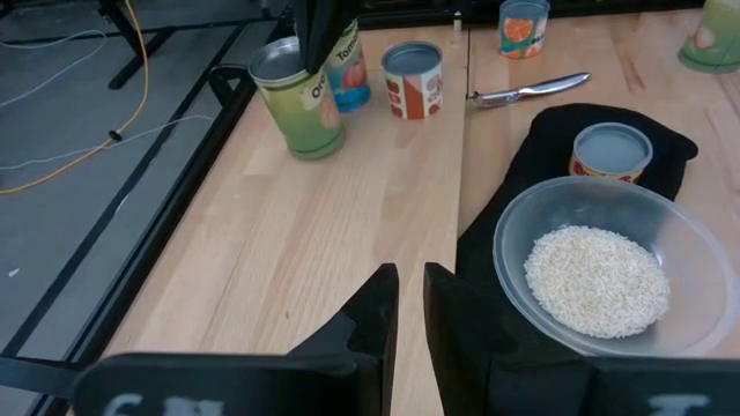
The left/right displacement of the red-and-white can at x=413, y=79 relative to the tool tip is 3.0 cm right.
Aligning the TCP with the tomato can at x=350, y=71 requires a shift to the left.
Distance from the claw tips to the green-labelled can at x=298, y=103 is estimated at 27.8 cm.
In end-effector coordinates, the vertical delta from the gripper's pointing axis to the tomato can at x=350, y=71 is 6.1 cm up.
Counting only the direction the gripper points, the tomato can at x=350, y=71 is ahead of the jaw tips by 35.2 cm.
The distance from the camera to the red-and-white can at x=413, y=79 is 38.4 cm.
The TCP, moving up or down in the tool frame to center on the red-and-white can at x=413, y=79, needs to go 5.3 cm up.
